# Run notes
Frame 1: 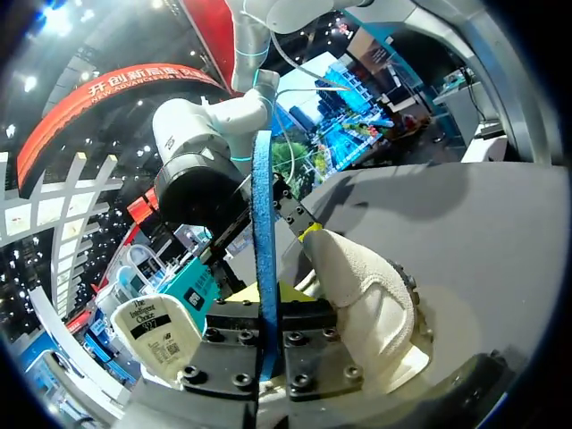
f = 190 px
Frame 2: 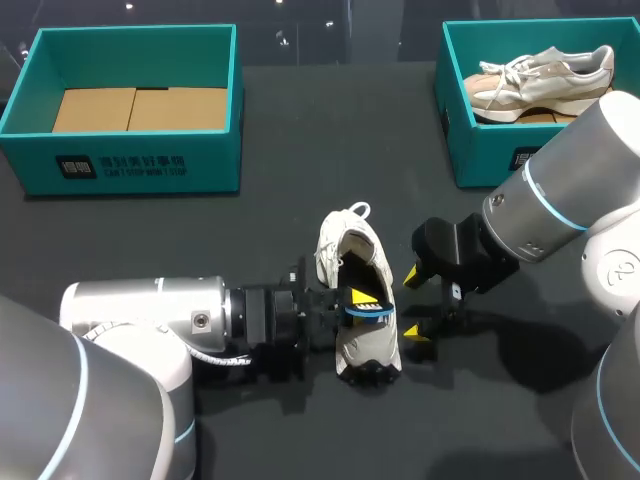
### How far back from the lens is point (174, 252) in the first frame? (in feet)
18.2 feet.

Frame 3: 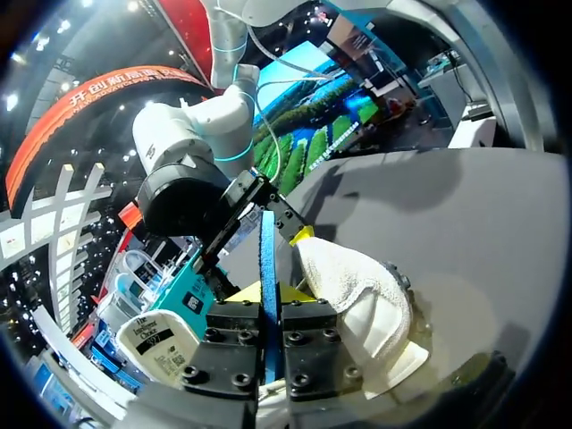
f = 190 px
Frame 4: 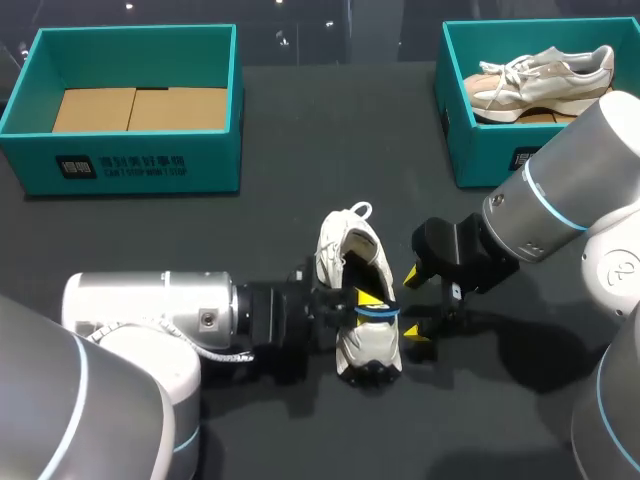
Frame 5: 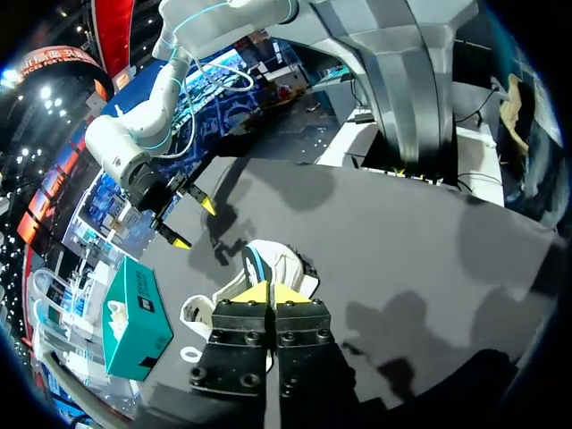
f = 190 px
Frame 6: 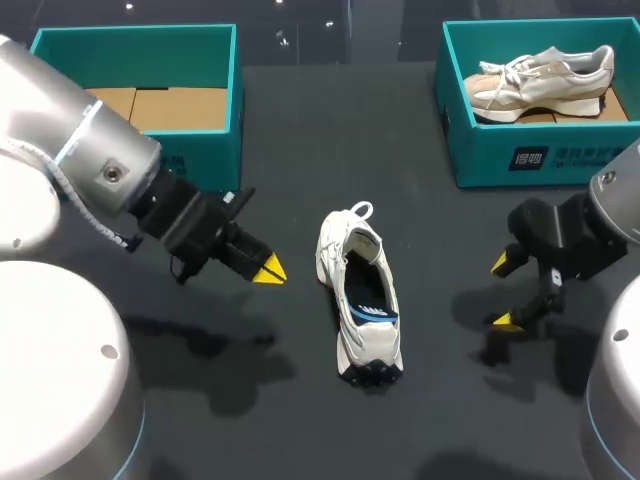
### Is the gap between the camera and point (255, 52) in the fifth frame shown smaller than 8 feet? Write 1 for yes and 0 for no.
0

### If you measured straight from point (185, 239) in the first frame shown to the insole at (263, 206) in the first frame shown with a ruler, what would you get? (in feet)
21.8 feet.

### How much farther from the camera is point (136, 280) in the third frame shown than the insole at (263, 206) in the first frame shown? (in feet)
13.2 feet.

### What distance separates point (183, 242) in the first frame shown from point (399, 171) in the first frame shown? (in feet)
21.4 feet.

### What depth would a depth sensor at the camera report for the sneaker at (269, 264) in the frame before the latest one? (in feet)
0.8 feet.

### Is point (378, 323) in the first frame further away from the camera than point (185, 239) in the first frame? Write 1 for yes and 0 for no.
0

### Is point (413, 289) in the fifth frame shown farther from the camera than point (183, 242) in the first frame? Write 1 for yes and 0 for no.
0

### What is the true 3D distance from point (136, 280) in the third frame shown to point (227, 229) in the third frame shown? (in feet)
19.7 feet.

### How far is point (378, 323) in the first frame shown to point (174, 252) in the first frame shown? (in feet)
21.8 feet.

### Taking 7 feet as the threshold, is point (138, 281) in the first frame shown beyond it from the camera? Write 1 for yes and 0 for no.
1

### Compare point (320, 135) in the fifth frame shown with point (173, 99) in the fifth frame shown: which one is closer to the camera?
Point (173, 99) in the fifth frame shown.

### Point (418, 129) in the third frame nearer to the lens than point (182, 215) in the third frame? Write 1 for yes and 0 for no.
0

